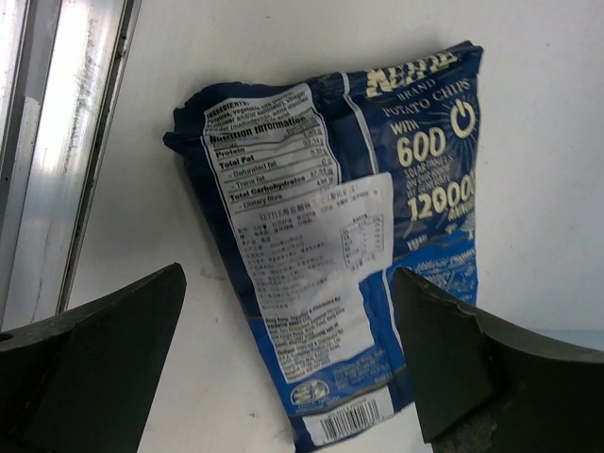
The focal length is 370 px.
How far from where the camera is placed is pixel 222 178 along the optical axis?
13.7cm

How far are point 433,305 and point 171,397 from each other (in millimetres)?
153

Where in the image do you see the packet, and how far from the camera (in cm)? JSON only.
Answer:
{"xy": [288, 276], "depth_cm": 15.6}

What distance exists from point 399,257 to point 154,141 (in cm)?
12.1

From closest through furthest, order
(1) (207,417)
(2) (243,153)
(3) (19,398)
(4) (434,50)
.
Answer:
(3) (19,398) → (2) (243,153) → (4) (434,50) → (1) (207,417)

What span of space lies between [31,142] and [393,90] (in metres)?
0.143

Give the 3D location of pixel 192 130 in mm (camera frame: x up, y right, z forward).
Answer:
(37, -40, 135)

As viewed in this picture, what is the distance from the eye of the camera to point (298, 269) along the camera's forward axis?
15.6 cm

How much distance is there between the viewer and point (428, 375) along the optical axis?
0.105 m

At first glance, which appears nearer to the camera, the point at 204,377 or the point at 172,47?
the point at 172,47

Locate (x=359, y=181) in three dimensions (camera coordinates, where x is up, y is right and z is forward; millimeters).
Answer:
(21, 23, 153)

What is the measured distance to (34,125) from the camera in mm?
132

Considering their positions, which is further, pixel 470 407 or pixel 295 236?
pixel 295 236

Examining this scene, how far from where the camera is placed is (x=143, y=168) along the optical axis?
0.150 meters

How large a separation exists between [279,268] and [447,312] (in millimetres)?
76

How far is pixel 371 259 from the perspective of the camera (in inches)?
6.71

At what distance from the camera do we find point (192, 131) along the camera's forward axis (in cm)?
13.5

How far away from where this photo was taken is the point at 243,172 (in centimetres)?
13.7
